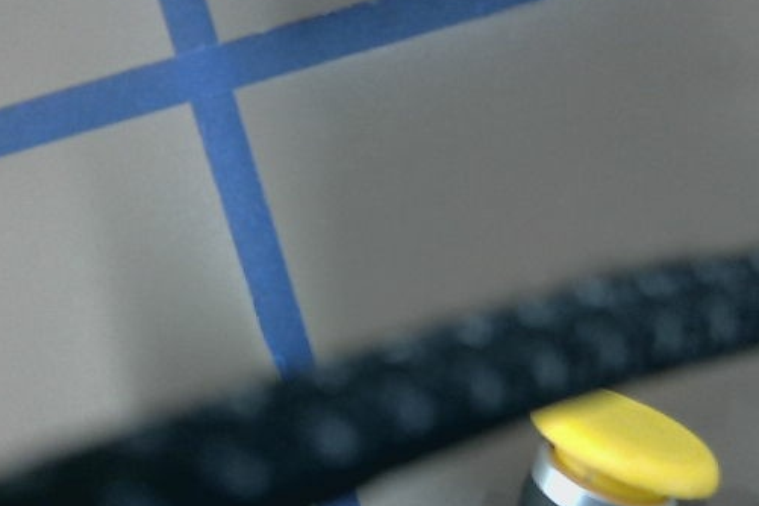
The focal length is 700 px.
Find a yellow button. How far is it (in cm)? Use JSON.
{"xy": [624, 450], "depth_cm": 13.4}
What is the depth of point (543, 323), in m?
0.16
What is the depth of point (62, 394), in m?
0.17
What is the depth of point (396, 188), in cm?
15.9
